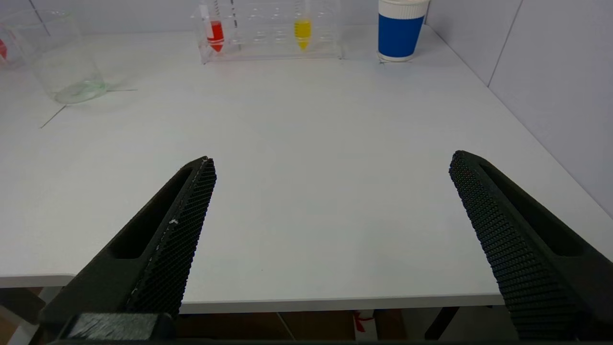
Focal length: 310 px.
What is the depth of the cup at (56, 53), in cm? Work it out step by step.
Real span ≈ 7.5 cm
Opposite edges: (32, 70), (81, 37)
Span in pixels = √((81 - 32)² + (70 - 37)²) = 59 px
Depth = focal length × real span / span in pixels = 310 × 7.5 / 59 = 39.4 cm
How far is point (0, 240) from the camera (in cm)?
25.9
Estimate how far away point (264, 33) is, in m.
0.559
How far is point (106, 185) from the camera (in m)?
0.306
